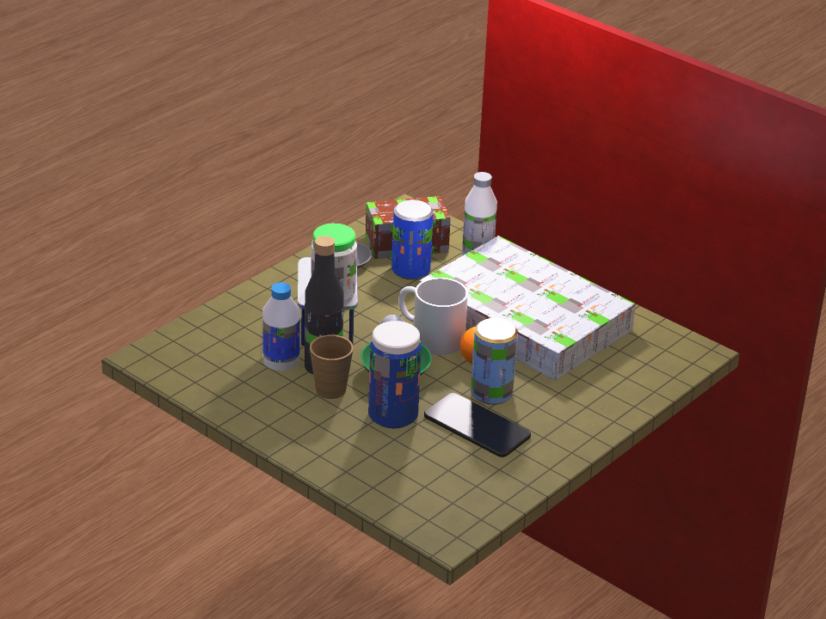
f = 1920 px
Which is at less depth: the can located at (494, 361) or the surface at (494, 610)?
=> the can located at (494, 361)
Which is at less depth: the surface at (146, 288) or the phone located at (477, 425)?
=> the phone located at (477, 425)
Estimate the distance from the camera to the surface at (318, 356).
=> 2.92 m
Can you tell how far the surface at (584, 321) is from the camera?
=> 3.07 m
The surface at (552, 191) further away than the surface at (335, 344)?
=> yes
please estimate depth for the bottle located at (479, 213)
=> 3.24 m
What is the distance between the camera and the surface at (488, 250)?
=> 3.24 m
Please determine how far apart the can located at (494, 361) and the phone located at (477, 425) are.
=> 0.10 m
